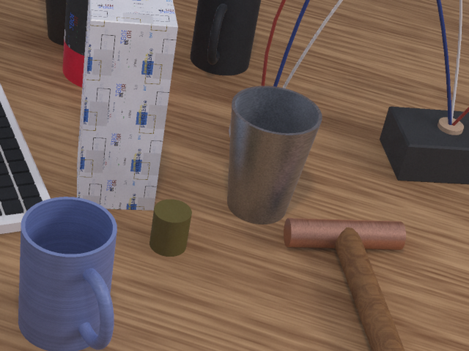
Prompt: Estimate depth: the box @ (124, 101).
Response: ~79.0 cm

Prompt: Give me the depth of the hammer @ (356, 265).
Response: ~80.8 cm

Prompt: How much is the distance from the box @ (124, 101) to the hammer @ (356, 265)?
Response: ~24.6 cm

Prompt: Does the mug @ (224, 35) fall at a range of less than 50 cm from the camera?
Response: no

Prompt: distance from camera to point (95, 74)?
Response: ~77.0 cm

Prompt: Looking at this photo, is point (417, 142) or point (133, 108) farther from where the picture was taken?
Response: point (417, 142)

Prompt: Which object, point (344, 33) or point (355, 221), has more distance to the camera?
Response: point (344, 33)

